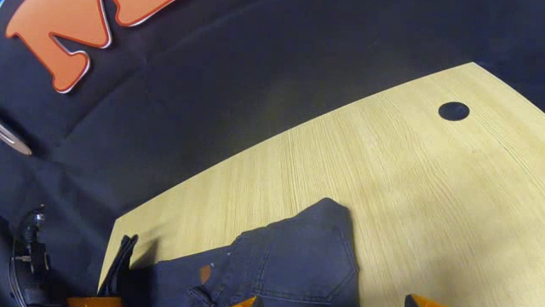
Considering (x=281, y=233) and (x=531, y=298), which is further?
(x=281, y=233)

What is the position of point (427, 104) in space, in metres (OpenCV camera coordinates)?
(0.277, -0.111, 0.436)

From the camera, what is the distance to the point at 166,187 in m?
0.705

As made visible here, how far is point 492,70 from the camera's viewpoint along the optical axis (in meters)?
0.434

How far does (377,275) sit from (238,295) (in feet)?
0.604

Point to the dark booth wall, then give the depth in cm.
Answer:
(334,37), 41.5 cm

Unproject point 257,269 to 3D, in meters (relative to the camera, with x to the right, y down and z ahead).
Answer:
(-0.024, 0.165, 0.321)

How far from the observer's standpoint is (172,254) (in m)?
0.527

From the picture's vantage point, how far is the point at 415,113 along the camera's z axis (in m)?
0.435

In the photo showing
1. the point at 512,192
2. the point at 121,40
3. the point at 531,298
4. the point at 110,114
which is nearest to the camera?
the point at 531,298

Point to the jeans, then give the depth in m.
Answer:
(283,292), 0.273 m

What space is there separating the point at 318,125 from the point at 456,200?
1.103 ft

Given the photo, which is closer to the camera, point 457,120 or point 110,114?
point 457,120

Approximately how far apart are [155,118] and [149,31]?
0.679 feet

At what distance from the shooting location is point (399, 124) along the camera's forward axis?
0.436 meters

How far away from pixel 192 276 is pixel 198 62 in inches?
15.96

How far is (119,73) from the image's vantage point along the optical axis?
0.415m

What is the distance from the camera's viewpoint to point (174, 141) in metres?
0.573

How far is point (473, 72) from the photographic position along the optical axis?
1.431ft
